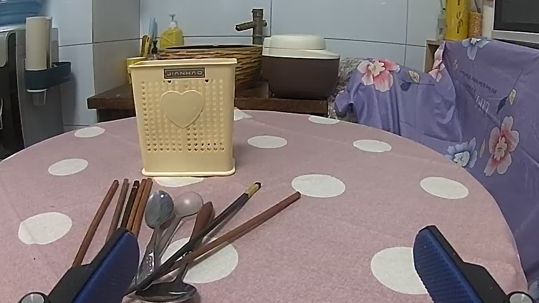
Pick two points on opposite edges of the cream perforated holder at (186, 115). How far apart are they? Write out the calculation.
Actual size ≈ 13.0 cm
Edges: (136, 117), (233, 117)
Size in the image = 233 - 136 = 97 px
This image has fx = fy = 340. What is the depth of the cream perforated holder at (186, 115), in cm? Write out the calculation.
Distance = focal length * actual size / size in the image = 340 * 13.0 / 97 = 45.6 cm
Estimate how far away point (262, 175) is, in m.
0.47
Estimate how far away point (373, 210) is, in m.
0.38
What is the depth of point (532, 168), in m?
0.60
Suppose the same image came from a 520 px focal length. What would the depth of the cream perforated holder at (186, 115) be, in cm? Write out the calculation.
Distance = focal length * actual size / size in the image = 520 * 13.0 / 97 = 69.7 cm
